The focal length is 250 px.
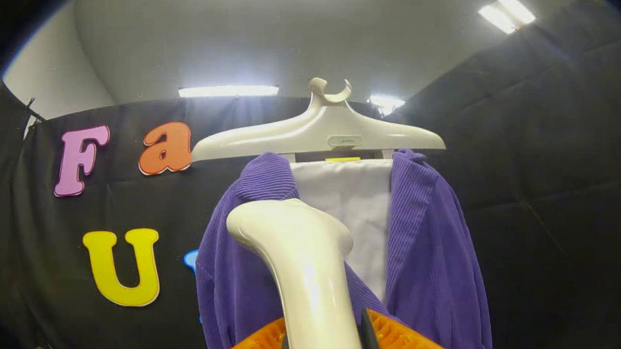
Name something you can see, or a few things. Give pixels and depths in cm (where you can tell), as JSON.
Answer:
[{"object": "white fabric panel", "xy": [352, 203], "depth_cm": 28.3}, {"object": "cream plastic hanger", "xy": [325, 130]}, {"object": "garment steamer", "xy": [314, 317], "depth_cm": 9.8}, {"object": "purple ribbed corduroy garment", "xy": [440, 279], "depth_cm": 23.6}]

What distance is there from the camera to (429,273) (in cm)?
24.1

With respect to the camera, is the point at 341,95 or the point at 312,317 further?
the point at 341,95

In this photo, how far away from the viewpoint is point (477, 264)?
0.27 metres

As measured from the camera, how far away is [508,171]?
0.56 meters

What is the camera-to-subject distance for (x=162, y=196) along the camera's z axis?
735 millimetres

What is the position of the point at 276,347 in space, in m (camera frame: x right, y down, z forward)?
(-0.019, 0.091, 0.089)

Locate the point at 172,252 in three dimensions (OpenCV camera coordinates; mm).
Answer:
(-450, 268, 677)

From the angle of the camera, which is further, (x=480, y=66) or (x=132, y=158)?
(x=132, y=158)

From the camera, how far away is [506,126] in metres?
0.57

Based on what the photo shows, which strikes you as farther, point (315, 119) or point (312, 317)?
point (315, 119)

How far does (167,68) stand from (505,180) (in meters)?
2.68

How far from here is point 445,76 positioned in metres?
0.83

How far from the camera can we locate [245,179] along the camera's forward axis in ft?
0.86

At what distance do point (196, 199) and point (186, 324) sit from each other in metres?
0.48

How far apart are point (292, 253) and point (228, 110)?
953 mm

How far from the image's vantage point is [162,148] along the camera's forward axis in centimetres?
80.0

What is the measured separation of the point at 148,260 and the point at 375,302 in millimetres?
749
